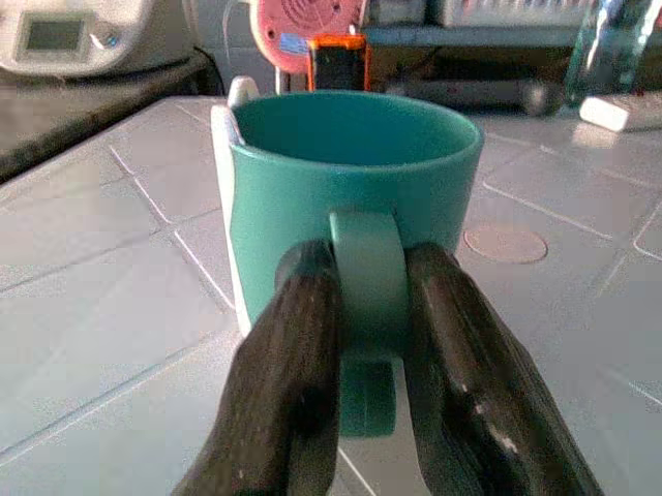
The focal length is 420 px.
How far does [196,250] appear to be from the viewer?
243mm

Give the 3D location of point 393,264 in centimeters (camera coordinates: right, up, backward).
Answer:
(1.2, -0.4, -8.3)

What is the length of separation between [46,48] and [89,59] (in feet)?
0.241

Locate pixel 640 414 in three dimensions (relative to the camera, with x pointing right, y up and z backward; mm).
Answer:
(110, -61, -150)

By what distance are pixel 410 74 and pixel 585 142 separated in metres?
0.197

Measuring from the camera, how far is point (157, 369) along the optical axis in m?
0.167

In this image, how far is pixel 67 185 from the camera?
33.1 cm

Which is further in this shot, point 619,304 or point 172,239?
point 172,239

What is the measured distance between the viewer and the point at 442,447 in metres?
0.065

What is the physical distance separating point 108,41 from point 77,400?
613 mm

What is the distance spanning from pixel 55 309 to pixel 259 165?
159 millimetres

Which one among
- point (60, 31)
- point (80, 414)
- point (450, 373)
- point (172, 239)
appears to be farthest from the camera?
point (60, 31)

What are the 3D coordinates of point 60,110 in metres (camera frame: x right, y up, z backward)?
(-0.330, 0.163, -0.510)

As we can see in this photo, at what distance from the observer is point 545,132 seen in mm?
430

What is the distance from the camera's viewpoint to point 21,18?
0.633m

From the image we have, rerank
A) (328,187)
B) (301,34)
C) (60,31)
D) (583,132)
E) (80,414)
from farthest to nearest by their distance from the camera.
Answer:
(60,31) → (301,34) → (583,132) → (80,414) → (328,187)

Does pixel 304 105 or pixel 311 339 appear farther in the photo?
pixel 304 105

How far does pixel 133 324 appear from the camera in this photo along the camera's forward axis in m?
0.189

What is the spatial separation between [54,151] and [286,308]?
1.549 feet

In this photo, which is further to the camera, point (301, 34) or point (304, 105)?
point (301, 34)

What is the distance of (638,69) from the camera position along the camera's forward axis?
18.97 inches

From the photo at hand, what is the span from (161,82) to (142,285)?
55.9 cm

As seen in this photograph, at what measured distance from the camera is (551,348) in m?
0.177
